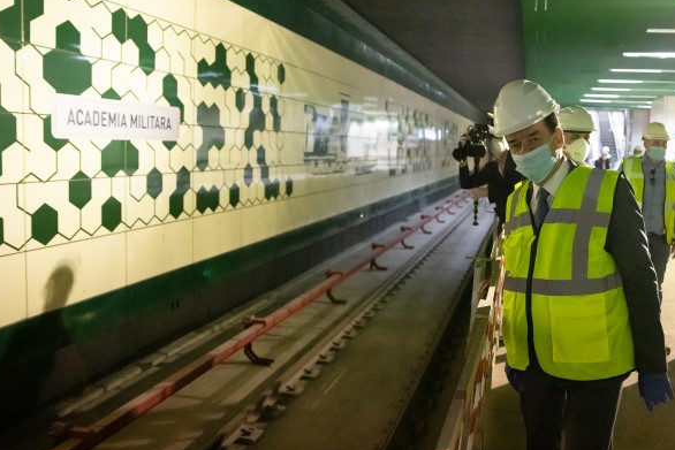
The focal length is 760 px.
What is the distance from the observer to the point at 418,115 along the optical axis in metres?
20.3

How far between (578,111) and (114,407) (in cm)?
371

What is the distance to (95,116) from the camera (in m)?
5.43

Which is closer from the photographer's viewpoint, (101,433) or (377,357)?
(101,433)

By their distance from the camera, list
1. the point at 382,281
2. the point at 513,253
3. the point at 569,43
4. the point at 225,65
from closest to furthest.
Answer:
the point at 513,253 → the point at 225,65 → the point at 382,281 → the point at 569,43

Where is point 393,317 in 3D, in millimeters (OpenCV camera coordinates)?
(636, 1050, 8705)

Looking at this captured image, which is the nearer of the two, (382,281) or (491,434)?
(491,434)

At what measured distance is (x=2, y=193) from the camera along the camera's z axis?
4587mm

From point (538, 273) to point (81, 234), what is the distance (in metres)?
3.67

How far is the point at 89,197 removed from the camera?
543 cm

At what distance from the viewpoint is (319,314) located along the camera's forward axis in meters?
8.69

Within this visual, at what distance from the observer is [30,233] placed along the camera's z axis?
4845mm

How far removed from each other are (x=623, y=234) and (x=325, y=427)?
3230 mm

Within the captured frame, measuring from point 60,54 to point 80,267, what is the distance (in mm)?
1472

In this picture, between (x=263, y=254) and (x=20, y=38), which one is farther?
(x=263, y=254)

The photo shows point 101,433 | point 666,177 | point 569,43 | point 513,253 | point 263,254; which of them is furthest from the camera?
point 569,43

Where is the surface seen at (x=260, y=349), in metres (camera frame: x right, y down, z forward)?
(-0.72, 1.17, 7.16)

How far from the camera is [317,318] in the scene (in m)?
8.52

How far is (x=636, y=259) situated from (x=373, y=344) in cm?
510

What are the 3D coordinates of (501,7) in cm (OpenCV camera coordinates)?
(235, -312, 1096)

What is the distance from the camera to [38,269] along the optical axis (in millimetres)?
4950

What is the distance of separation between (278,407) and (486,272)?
6.01 ft

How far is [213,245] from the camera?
7.62 metres
